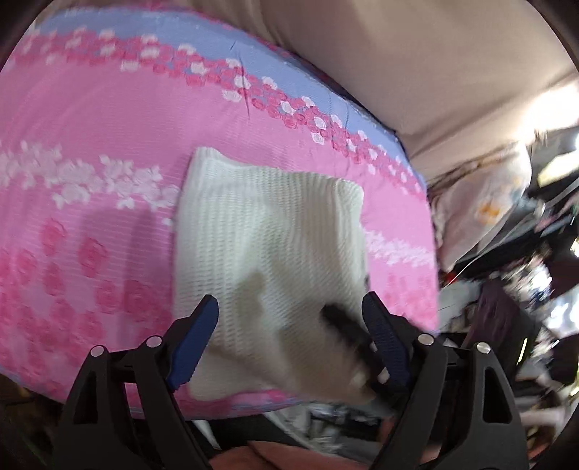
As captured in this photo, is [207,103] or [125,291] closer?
[125,291]

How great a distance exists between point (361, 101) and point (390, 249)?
46.9 cm

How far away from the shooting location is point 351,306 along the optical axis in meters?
0.180

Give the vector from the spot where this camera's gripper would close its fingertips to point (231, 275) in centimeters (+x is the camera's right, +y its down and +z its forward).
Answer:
(-5.0, 0.0, 5.8)

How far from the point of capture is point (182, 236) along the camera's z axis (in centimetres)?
20.0

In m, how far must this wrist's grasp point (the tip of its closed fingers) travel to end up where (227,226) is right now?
0.103

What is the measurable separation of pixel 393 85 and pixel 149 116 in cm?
60.3

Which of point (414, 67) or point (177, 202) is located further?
point (414, 67)

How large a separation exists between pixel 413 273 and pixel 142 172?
0.639 meters

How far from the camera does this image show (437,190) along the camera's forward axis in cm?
80.6

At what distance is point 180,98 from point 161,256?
0.237 meters

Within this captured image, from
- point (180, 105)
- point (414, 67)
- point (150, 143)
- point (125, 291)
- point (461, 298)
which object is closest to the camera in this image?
point (125, 291)

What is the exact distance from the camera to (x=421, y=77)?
418 millimetres

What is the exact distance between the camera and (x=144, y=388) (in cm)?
4.6

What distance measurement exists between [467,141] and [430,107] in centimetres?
22.2

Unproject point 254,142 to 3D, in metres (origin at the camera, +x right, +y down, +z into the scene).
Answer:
(-0.055, -0.145, 0.324)

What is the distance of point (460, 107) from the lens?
0.471 metres

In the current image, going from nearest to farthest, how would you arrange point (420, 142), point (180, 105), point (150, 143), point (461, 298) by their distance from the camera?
point (150, 143)
point (180, 105)
point (420, 142)
point (461, 298)

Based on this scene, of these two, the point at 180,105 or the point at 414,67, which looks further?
the point at 414,67

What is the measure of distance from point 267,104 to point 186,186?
0.811ft

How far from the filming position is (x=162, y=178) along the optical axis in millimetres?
225

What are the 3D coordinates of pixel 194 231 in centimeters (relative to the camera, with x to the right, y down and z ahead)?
(-9.0, -0.3, 19.9)

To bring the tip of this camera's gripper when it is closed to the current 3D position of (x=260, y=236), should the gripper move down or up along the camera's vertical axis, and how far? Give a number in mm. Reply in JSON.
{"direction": "up", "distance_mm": 34}

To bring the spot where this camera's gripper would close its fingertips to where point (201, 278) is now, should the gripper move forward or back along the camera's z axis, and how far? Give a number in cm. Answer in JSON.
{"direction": "forward", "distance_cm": 5.1}

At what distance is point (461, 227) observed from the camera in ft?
2.276

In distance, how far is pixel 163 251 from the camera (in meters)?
0.209

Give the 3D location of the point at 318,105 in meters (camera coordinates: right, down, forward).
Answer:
(0.070, -0.314, 0.471)
